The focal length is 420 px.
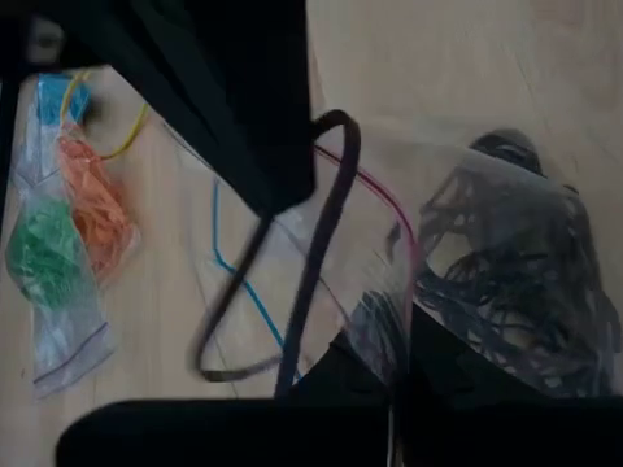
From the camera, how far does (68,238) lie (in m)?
0.356

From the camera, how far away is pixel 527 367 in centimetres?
16.3

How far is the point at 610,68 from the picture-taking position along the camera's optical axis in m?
0.174

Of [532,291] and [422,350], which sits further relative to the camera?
[532,291]

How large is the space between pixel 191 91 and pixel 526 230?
152mm

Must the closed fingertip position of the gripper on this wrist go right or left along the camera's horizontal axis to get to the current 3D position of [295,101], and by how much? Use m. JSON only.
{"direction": "left", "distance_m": 0.024}

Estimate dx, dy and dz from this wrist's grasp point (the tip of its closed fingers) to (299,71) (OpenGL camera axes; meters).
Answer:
(-0.023, 0.053, 0.021)

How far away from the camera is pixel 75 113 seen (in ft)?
1.428

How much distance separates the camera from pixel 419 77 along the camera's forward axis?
0.233 m

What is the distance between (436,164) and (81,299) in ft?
1.065

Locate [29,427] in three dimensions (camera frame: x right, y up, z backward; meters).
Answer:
(-0.254, -0.176, -0.403)

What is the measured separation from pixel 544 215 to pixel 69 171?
14.95 inches

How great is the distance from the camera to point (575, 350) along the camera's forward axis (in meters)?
0.155

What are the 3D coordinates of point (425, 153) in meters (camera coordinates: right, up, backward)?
(0.059, 0.041, -0.212)

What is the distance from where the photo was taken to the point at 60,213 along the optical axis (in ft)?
1.194

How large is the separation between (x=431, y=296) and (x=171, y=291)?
206 millimetres

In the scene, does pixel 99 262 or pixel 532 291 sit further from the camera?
pixel 99 262

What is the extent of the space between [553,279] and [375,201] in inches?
3.73

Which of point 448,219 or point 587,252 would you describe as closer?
point 587,252

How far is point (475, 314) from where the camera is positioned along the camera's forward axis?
17.7 centimetres

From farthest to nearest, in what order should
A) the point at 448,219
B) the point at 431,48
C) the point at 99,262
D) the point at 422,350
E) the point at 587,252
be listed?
the point at 99,262, the point at 431,48, the point at 448,219, the point at 587,252, the point at 422,350

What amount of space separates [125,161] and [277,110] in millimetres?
365

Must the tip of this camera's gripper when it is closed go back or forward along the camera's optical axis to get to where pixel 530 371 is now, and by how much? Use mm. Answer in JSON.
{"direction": "forward", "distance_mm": 55}

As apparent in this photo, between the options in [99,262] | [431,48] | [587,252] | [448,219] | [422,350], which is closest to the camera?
[422,350]

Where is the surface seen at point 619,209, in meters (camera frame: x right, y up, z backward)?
(0.127, 0.010, -0.161)

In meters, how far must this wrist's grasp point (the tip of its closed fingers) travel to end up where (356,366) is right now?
0.044

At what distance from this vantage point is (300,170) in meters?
0.088
